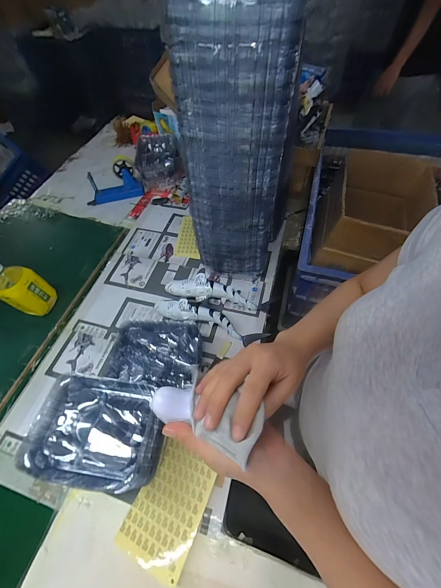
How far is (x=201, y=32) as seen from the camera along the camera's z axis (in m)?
0.346

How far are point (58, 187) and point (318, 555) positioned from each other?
1.383m

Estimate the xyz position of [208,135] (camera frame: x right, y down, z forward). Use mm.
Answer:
(-22, -285, 443)

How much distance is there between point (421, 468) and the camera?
0.159 metres

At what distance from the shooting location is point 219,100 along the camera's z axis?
1.303 feet

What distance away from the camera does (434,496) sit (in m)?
0.149

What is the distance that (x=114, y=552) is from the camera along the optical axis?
0.468m

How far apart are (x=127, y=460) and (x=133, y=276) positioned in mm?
557

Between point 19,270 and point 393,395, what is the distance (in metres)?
0.865

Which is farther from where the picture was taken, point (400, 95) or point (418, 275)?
point (400, 95)

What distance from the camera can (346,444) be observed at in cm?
20.7

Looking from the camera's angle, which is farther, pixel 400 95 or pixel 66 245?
pixel 400 95

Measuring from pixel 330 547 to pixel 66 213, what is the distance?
3.997ft

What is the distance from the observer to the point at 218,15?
0.324m

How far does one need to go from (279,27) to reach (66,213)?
0.988m

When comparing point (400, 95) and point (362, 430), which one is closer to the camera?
point (362, 430)

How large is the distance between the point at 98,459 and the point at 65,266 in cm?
67.8

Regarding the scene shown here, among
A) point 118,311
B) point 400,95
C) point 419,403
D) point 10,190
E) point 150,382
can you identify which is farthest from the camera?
point 400,95

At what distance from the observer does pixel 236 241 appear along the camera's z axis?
0.640 meters

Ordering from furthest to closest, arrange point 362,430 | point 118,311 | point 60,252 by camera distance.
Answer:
point 60,252, point 118,311, point 362,430

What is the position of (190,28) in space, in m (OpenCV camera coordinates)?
(-0.041, -0.370, 0.342)

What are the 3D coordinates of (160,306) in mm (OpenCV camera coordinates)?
(-173, 37, 708)

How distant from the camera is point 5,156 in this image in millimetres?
1339
